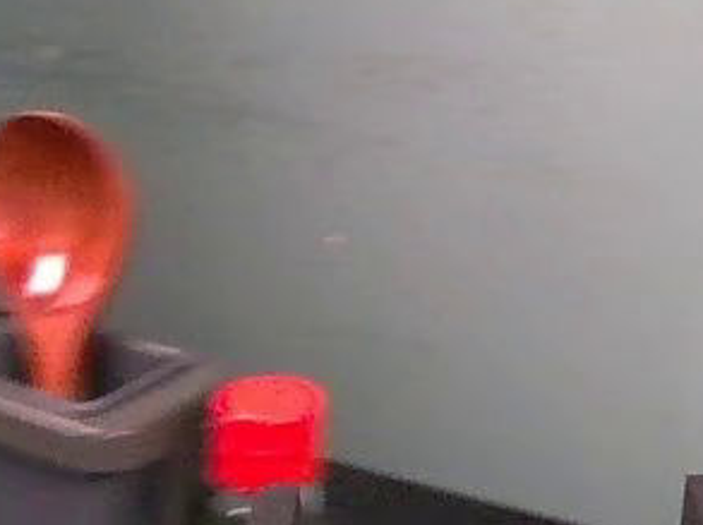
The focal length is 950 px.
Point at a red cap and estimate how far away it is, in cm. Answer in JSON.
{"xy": [267, 425], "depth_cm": 25.2}
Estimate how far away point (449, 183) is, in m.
0.823
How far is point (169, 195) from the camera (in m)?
0.917
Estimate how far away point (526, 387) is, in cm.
83.5
